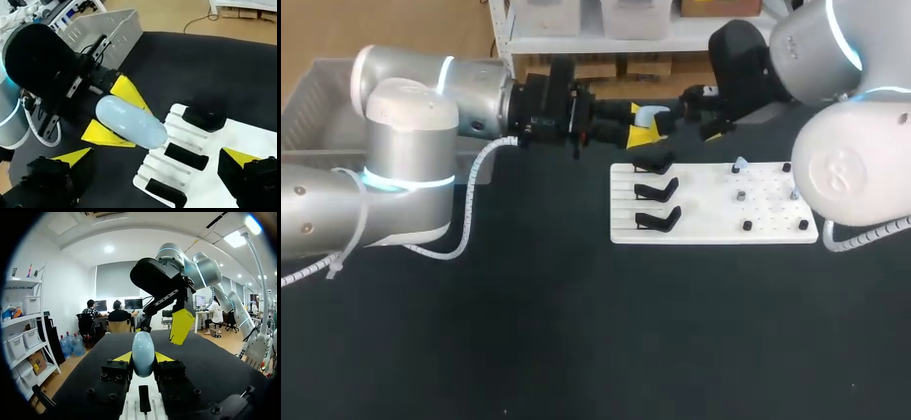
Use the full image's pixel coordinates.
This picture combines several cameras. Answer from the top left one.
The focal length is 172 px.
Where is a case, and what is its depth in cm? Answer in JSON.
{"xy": [130, 122], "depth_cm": 10.5}
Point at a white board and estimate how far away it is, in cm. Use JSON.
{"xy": [206, 197], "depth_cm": 19.7}
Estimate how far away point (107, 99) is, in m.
0.11
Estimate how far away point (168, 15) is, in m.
1.84
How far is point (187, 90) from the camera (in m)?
0.31
